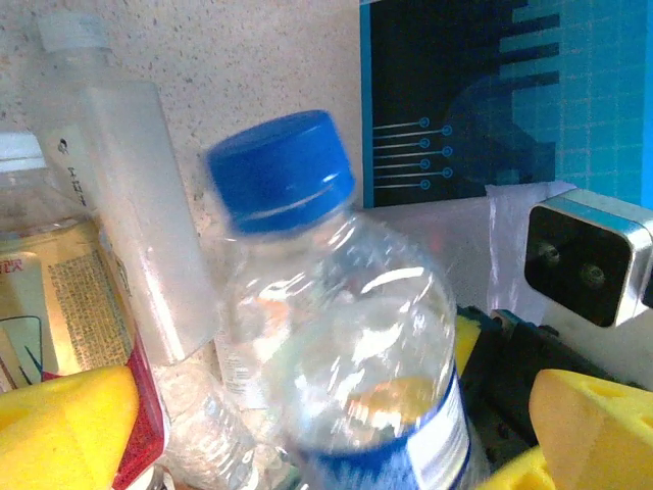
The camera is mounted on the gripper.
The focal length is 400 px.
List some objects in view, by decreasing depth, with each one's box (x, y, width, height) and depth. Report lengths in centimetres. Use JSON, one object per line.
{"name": "blue cutting mat", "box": [361, 0, 292, 208], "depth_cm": 60.6}
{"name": "crumpled clear plastic bottle", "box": [153, 359, 109, 131], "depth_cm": 28.2}
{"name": "translucent white plastic bottle", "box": [27, 11, 191, 353], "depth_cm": 20.6}
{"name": "bottle with gold label", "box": [0, 133, 165, 357], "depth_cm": 17.6}

